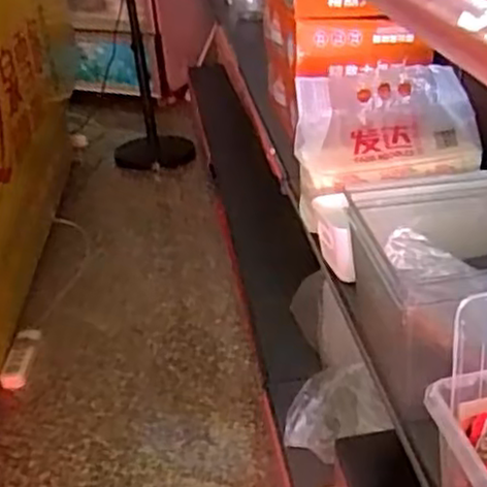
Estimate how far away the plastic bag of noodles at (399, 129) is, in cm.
101.7
